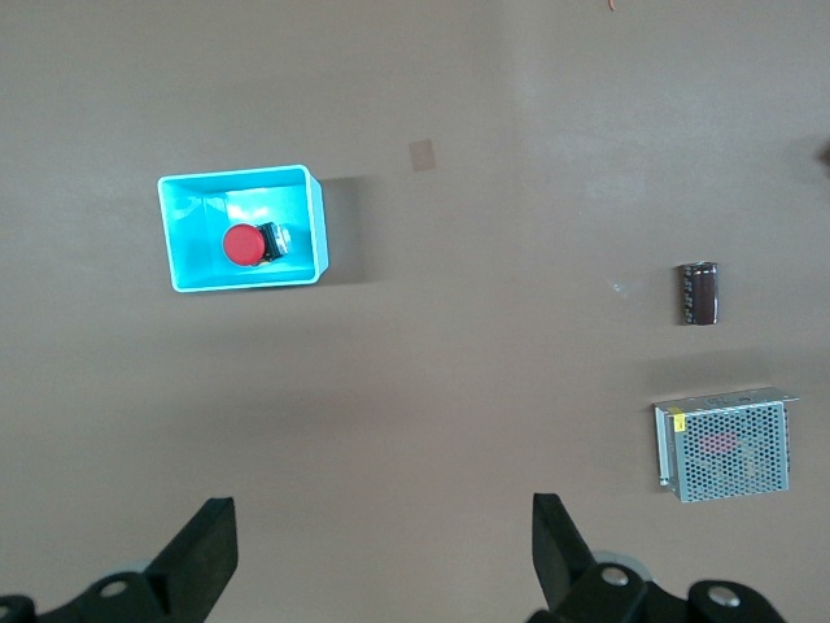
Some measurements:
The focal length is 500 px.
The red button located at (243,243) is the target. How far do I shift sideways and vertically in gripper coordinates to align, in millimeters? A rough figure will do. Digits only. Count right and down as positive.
(-152, -104)
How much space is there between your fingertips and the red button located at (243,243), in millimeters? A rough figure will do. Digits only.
358
